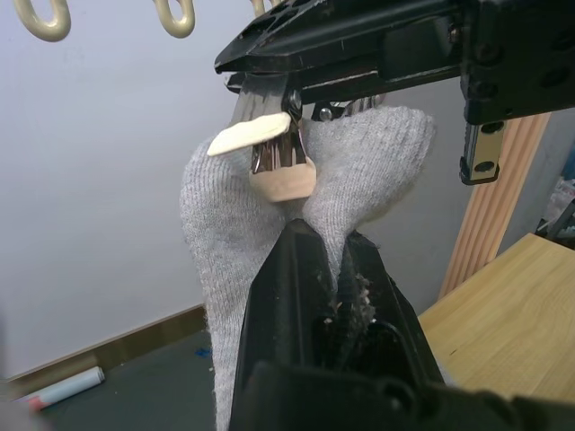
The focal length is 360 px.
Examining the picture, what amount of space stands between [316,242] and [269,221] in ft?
0.080

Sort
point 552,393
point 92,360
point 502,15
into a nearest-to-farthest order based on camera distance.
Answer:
point 502,15 < point 552,393 < point 92,360

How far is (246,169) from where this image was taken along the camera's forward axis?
0.319 feet

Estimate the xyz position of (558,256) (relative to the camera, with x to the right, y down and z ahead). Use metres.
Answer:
(0.308, 0.048, 0.403)

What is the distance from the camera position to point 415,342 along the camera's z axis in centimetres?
6.2

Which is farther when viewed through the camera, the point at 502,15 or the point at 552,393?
the point at 552,393

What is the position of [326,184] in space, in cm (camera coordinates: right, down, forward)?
(0.9, -0.8, 9.1)

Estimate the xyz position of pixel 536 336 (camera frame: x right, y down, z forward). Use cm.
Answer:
(22.8, 11.2, 32.4)

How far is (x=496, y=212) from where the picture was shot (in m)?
0.416

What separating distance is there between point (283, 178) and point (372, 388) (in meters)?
0.061

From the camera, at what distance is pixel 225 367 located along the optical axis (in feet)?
0.282

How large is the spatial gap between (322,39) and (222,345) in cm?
8.3

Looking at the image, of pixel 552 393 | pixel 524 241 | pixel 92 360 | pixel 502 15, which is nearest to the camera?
pixel 502 15

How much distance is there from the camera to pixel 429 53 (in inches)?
3.61

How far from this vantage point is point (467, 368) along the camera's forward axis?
1.008 feet

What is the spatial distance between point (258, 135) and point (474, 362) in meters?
0.317

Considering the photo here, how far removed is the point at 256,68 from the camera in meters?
0.101

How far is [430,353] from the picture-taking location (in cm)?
6.4

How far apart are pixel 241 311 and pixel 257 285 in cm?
2.1

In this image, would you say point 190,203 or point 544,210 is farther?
point 544,210

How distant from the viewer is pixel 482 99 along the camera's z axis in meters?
0.089

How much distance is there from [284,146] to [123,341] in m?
0.955

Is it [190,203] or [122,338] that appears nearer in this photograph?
[190,203]
